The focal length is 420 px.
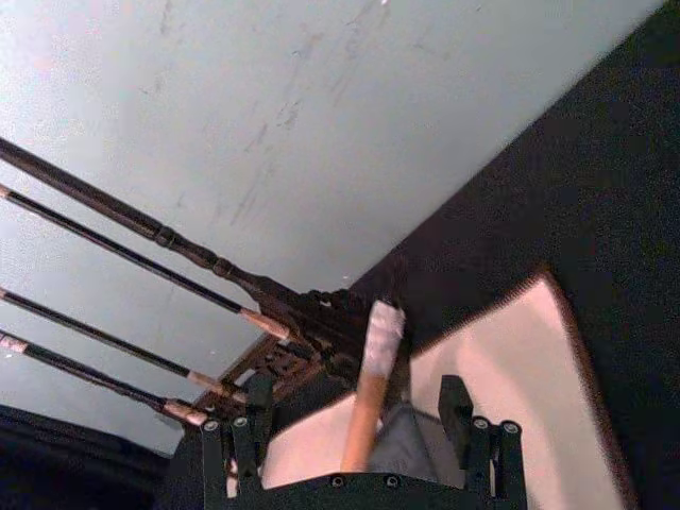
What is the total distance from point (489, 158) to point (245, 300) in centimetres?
35.5

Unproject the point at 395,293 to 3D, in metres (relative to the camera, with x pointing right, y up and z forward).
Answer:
(0.056, -0.037, 0.406)

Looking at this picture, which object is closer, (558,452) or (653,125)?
(558,452)

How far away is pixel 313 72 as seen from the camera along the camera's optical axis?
1.126ft

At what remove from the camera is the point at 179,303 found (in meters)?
0.591

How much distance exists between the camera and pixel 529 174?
312 mm

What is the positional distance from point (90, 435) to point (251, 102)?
3.112ft

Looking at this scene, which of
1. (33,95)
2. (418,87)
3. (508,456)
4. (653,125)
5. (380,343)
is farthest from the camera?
(33,95)

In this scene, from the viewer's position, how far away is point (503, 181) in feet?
1.113

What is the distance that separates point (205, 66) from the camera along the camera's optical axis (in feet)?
1.144

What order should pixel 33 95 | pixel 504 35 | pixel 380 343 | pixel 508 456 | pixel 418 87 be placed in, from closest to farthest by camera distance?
pixel 508 456 → pixel 380 343 → pixel 504 35 → pixel 418 87 → pixel 33 95

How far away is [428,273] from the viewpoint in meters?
0.373

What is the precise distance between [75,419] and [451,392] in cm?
105.5

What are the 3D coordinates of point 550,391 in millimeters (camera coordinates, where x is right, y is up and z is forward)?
(109, -70, 212)

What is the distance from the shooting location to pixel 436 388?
288 millimetres

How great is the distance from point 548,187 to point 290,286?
335mm

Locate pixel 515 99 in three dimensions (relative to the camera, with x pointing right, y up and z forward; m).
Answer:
(0.146, 0.128, 0.339)

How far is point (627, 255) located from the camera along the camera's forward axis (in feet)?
0.693

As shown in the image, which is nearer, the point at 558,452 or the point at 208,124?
the point at 558,452

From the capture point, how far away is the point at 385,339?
182 mm

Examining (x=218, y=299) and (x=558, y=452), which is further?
(x=218, y=299)

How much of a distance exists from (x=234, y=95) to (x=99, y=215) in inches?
9.53

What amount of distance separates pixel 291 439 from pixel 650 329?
0.358 m
